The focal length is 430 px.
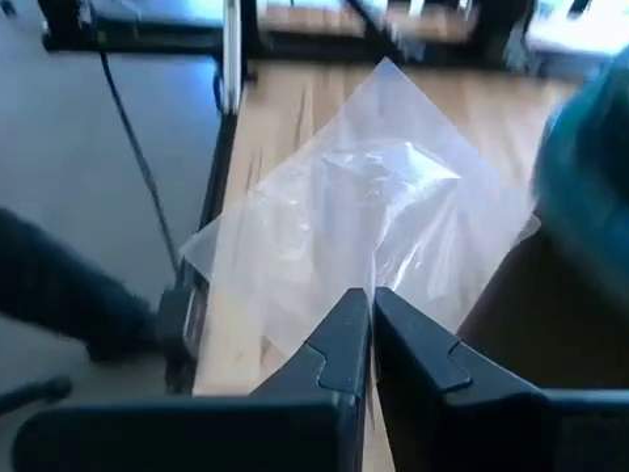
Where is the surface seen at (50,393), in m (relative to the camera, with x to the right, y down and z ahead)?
(-0.637, 0.382, 1.041)

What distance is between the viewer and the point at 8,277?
0.710 m

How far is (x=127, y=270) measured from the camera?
1.281 metres

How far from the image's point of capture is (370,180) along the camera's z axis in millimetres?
499

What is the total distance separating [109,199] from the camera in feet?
4.705

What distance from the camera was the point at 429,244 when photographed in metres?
0.448

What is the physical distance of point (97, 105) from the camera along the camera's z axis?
5.592ft

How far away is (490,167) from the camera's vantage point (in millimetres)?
520

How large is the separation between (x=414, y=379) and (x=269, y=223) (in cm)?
39.5

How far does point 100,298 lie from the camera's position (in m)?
0.892

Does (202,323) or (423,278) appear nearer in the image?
(202,323)

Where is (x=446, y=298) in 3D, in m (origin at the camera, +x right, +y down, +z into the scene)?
(0.130, 0.061, 0.410)

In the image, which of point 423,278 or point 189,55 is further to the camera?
point 189,55

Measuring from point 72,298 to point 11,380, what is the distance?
0.466m

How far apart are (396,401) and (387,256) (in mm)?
362

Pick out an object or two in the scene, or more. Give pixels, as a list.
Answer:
- clear plastic wrapper (358,210)

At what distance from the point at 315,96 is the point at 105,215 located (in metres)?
1.064

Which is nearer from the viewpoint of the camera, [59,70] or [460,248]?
[460,248]
